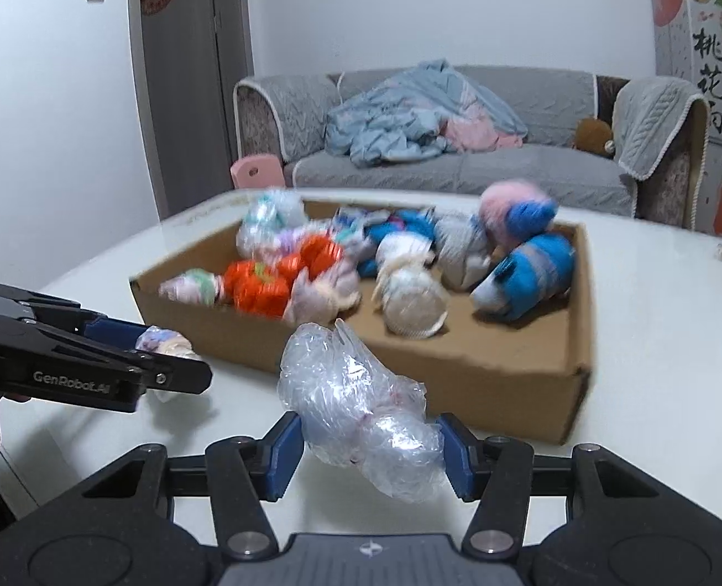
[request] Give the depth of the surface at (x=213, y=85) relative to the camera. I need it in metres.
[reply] 1.922 m
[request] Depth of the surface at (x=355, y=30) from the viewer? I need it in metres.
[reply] 1.702 m
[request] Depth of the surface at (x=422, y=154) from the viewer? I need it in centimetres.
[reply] 129.4 cm
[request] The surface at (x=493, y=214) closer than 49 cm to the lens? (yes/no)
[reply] Yes
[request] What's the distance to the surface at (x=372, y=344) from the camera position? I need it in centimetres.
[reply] 19.8 cm
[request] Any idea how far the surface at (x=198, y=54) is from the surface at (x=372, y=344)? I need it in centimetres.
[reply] 228.8 cm
